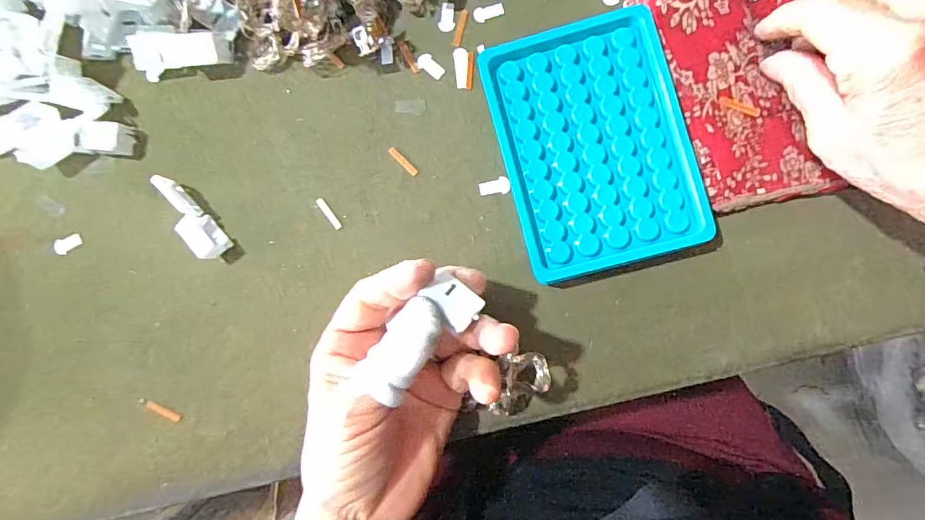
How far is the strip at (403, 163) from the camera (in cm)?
27.1
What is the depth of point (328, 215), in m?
0.271
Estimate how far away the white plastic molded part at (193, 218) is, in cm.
27.3
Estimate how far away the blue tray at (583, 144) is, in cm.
25.3
